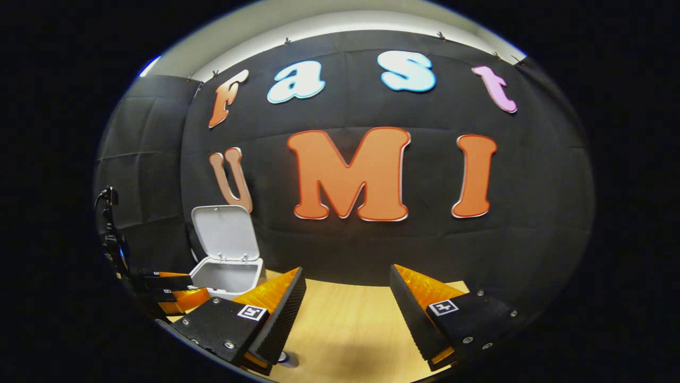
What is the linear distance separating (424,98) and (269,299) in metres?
0.588

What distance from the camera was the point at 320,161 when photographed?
19.65 inches

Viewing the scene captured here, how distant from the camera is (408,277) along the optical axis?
112 mm

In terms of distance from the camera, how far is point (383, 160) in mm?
459

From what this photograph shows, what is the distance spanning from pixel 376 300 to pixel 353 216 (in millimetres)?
400

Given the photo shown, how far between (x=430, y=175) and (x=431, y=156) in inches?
2.39

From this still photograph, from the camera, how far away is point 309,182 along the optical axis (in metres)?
0.524

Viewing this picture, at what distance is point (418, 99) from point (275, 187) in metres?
0.568

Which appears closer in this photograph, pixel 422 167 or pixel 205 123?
pixel 422 167

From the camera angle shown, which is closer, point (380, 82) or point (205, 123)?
point (380, 82)

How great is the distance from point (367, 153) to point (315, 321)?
0.649 m

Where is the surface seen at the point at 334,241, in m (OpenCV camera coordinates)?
(-0.020, 0.174, 0.564)

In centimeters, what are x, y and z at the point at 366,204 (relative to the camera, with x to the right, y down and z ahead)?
(7.7, 2.7, 50.0)

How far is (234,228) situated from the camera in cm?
38.4

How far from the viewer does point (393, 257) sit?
53.4 cm

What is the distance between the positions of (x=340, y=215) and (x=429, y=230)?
0.291 meters

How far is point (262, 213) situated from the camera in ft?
1.990

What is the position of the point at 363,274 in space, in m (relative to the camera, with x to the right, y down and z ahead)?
(0.086, 0.333, 0.580)

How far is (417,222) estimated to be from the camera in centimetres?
48.4

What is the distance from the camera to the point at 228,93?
1.754 feet
